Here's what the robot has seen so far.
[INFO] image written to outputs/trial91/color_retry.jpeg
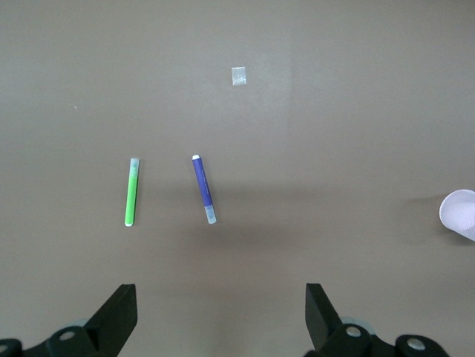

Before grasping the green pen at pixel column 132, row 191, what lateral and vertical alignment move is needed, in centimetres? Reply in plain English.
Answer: Roughly 19.4 centimeters left and 1.0 centimeters up.
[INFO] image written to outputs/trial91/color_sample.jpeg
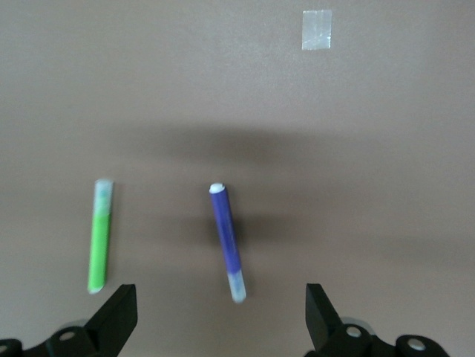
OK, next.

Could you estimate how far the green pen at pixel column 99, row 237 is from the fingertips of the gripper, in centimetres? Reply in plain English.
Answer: The green pen at pixel column 99, row 237 is 19.9 centimeters away.
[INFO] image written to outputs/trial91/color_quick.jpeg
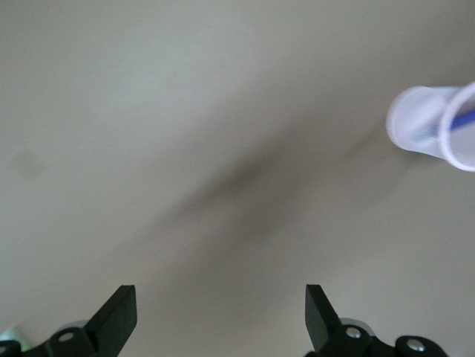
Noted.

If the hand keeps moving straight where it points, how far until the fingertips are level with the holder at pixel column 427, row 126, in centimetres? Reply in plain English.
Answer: The holder at pixel column 427, row 126 is 16.4 centimeters ahead.
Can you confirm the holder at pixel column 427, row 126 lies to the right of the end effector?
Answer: yes
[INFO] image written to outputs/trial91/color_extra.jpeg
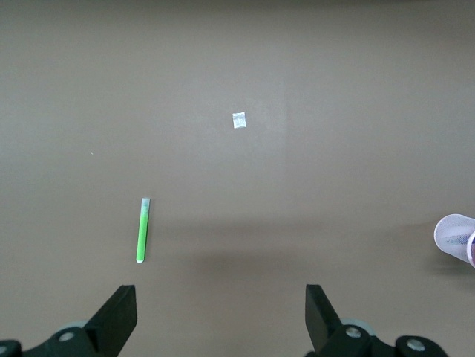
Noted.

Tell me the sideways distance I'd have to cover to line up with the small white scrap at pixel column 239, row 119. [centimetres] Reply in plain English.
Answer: Probably 0.9 centimeters right.
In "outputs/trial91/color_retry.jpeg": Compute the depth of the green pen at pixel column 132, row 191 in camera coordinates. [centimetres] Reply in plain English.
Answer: 54.5 centimeters from the camera.
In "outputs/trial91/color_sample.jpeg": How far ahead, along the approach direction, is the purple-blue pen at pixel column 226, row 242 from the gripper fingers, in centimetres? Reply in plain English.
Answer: 12.7 centimeters.
